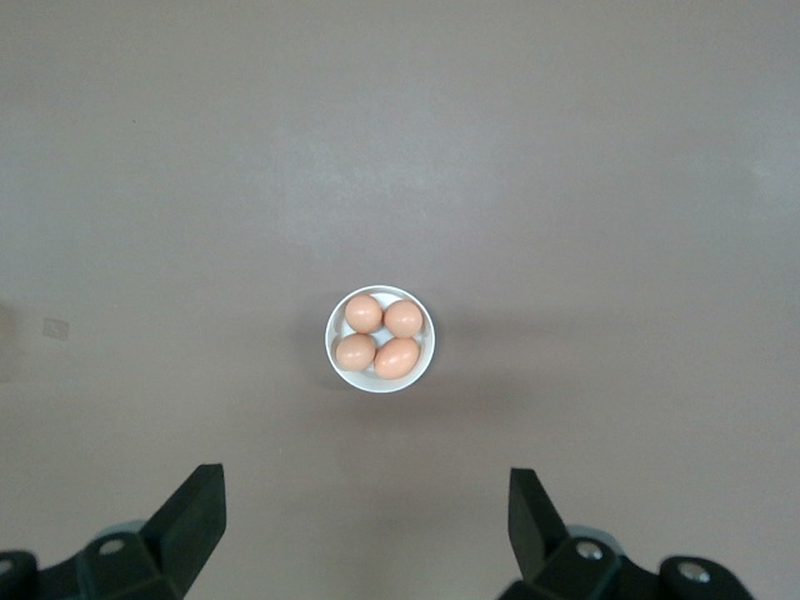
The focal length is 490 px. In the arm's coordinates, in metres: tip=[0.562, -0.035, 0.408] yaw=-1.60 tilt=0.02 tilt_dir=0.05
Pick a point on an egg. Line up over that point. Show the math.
Egg: at (395, 359)
Going straight down, the gripper lands at: (390, 324)
Error right in the picture ≈ 0.005 m
Error up in the picture ≈ -0.038 m
Picture right, in the arm's axes = (cos(yaw), sin(yaw)) = (cos(-1.60), sin(-1.60)) = (-0.029, -1.000)
Picture up, in the arm's axes = (-sin(yaw), cos(yaw)) = (1.000, -0.029)
Move = error right × picture right + error up × picture up = 0.005 × (-0.029, -1.000) + (-0.038) × (1.000, -0.029) = (-0.038, -0.004) m
New position = tip + move = (0.562, -0.035) + (-0.038, -0.004) = (0.524, -0.039) m
Length of the move = √((-0.038)² + (-0.004)²) = 0.038 m
Lined up before the move (within 0.02 m)? 0.038 ≥ 0.02, so no
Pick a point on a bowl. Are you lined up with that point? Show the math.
Bowl: at (365, 380)
Going straight down, the gripper lands at: (390, 324)
Error right in the picture ≈ -0.029 m
Error up in the picture ≈ -0.063 m
Picture right, in the arm's axes = (cos(yaw), sin(yaw)) = (cos(-1.60), sin(-1.60)) = (-0.029, -1.000)
Picture up, in the arm's axes = (-sin(yaw), cos(yaw)) = (1.000, -0.029)
Move = error right × picture right + error up × picture up = -0.029 × (-0.029, -1.000) + (-0.063) × (1.000, -0.029) = (-0.062, 0.031) m
New position = tip + move = (0.562, -0.035) + (-0.062, 0.031) = (0.500, -0.004) m
Length of the move = √((-0.062)² + 0.031²) = 0.069 m
Lined up (within 0.02 m)? 0.069 ≥ 0.02, so no
